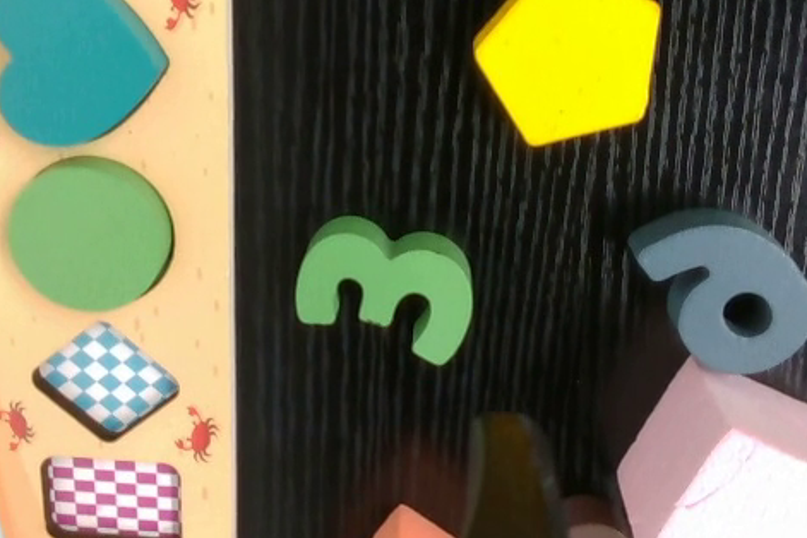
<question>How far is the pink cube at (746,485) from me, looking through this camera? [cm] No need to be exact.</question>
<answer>about 20 centimeters</answer>
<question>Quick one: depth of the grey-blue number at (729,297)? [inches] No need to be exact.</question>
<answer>about 8 inches</answer>
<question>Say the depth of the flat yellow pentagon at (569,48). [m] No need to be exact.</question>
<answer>about 0.20 meters</answer>
